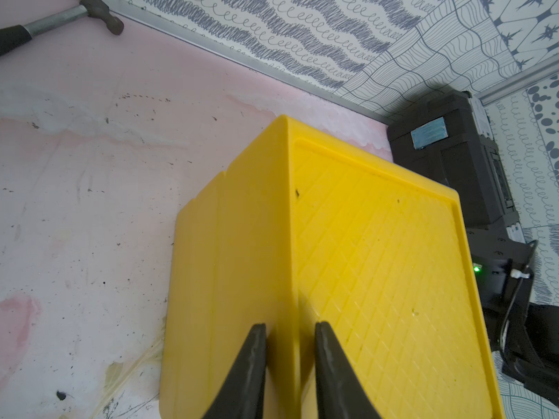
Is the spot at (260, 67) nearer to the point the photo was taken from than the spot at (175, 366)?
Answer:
no
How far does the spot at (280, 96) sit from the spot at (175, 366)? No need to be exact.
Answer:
40 centimetres
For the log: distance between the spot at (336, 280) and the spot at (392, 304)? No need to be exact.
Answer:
4 centimetres
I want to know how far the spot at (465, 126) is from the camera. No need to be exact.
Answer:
49 centimetres
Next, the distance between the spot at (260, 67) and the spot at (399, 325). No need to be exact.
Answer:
43 centimetres
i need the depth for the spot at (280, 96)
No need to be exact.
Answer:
43 centimetres
